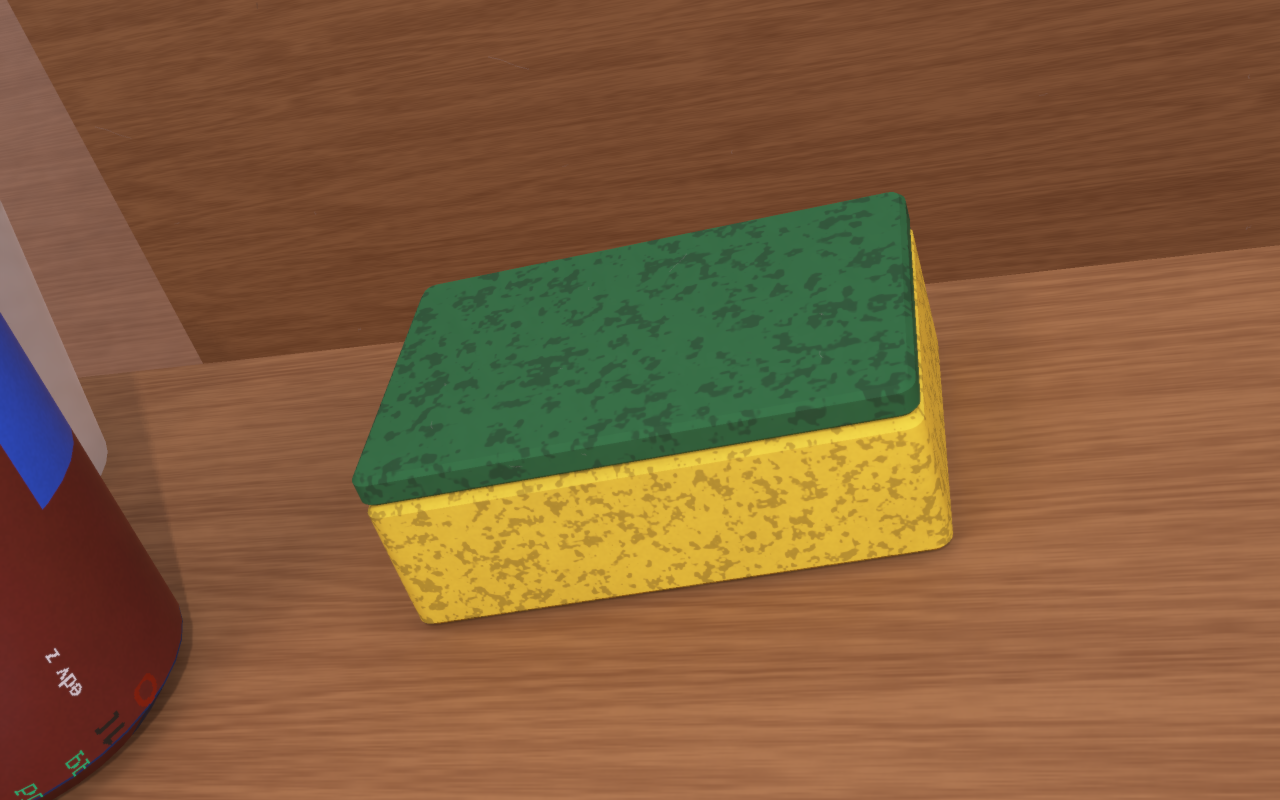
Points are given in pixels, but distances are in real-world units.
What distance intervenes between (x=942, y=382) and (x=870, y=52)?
1.002 feet

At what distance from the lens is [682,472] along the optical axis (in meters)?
0.259

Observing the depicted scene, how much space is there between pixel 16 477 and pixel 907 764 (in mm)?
144

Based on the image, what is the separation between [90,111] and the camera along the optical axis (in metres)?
0.682

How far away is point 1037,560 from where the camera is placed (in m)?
0.257

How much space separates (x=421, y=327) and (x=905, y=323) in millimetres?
94

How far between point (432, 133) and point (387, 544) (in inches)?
15.60

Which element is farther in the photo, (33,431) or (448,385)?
(448,385)

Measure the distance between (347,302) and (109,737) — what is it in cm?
45.0

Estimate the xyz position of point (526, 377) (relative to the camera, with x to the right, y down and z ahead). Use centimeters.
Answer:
(-1.9, -0.4, 27.8)

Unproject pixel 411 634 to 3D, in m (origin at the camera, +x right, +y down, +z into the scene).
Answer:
(-0.040, 0.041, 0.288)

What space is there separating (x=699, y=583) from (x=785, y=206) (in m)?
0.374

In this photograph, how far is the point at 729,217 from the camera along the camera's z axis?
0.638m

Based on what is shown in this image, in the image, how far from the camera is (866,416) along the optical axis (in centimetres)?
24.9

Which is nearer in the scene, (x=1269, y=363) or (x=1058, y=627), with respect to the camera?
(x=1058, y=627)

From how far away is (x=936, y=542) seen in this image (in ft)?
0.861

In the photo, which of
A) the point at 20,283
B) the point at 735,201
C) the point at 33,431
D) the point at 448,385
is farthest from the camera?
the point at 735,201

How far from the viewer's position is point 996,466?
278 mm

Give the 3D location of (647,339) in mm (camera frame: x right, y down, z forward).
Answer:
(1, -10, 277)

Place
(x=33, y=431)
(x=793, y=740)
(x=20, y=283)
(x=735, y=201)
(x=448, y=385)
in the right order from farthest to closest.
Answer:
(x=735, y=201), (x=20, y=283), (x=448, y=385), (x=33, y=431), (x=793, y=740)

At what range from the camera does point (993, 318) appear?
0.313m

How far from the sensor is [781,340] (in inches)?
10.42
